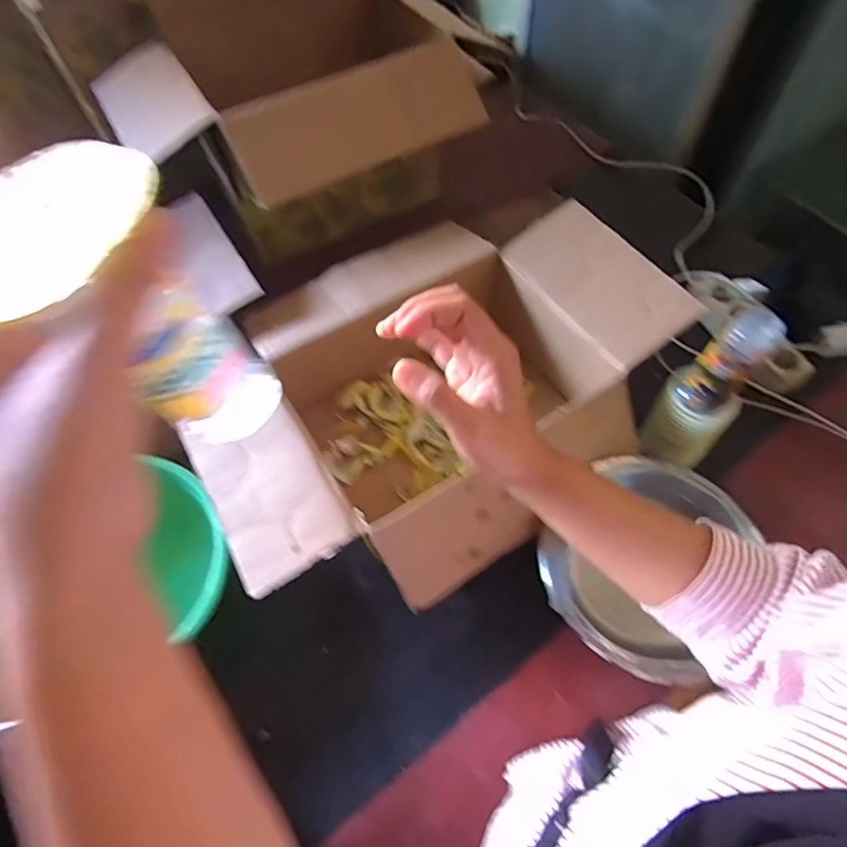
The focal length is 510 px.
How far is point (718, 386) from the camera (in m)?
0.524
